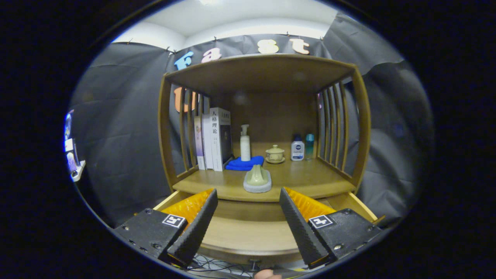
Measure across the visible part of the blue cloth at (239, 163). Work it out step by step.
Real size ≈ 14.5 cm
Edges: (227, 165), (262, 162)
Size in the image = √((262 − 227)² + (165 − 162)²) = 35 px
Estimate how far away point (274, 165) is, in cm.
50.9
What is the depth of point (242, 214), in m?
0.33
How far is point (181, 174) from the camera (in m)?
0.36
